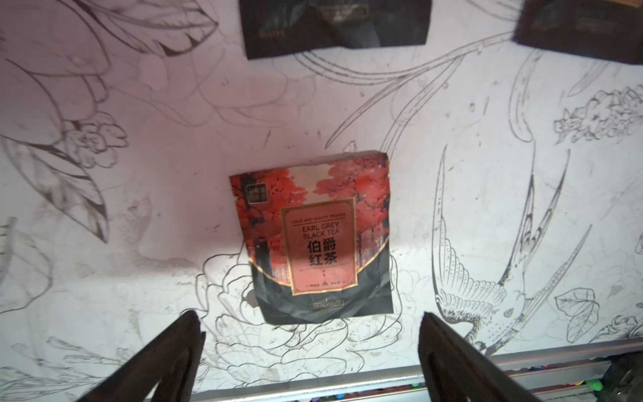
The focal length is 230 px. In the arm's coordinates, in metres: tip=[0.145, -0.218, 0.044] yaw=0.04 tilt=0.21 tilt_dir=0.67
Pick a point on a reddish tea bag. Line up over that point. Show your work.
Reddish tea bag: pixel (313, 240)
Spot straight below the gripper: (300, 269)
Offset right in the image ≈ 0.007 m
Offset up in the image ≈ 0.017 m
Image right, in the arm's axes = (cos(yaw), sin(yaw)) = (cos(0.04), sin(0.04)) = (0.999, 0.040)
Image up, in the arm's axes = (-sin(yaw), cos(yaw)) = (-0.040, 0.999)
Move = offset right × image right + offset up × image up = 0.007 × (0.999, 0.040) + 0.017 × (-0.040, 0.999) = (0.006, 0.017) m
New position = tip + move = (0.145, -0.218) + (0.006, 0.017) = (0.151, -0.201) m
Distance to move = √(0.006² + 0.017²) = 0.018 m
Lined up before moving (within 0.02 m)? 0.018 < 0.02, so yes
